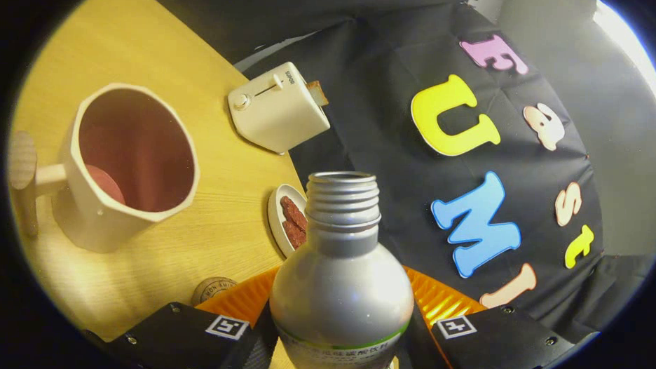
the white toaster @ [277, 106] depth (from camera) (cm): 38.1
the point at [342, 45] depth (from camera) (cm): 78.0
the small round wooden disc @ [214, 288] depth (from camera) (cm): 16.6
